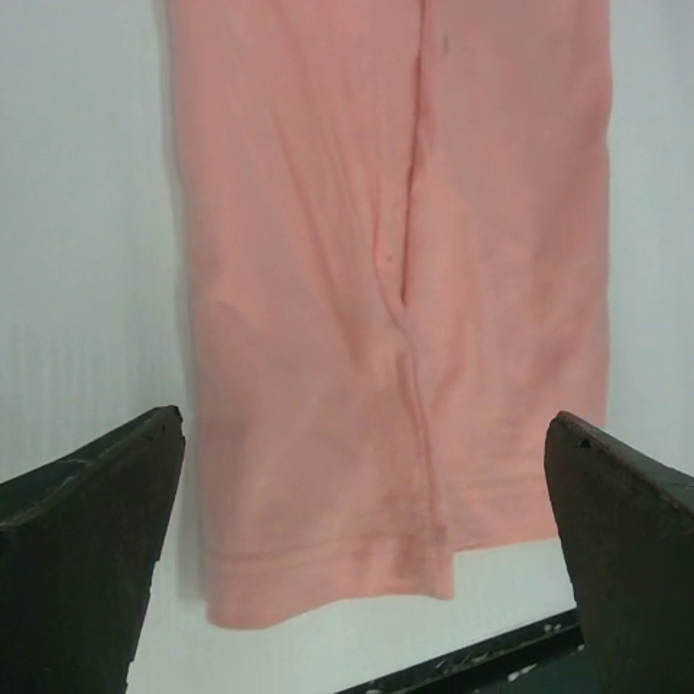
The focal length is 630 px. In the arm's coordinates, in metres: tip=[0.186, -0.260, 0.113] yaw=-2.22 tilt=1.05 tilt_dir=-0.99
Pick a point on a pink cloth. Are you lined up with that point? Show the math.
Pink cloth: at (391, 122)
Going straight down, the gripper lands at: (226, 418)
Error right in the image ≈ 0.070 m
Error up in the image ≈ 0.129 m
Image right, in the arm's axes = (cos(yaw), sin(yaw)) = (cos(-2.22), sin(-2.22)) = (-0.605, -0.797)
Image up, in the arm's axes = (-sin(yaw), cos(yaw)) = (0.797, -0.605)
Move = error right * image right + error up * image up = 0.070 * (-0.605, -0.797) + 0.129 * (0.797, -0.605) = (0.060, -0.134) m
Goal = tip + move = (0.186, -0.260) + (0.060, -0.134) = (0.246, -0.394) m
Distance to move = sqrt(0.060^2 + (-0.134)^2) = 0.147 m
Lined up (within 0.02 m)? 0.147 >= 0.02, so no
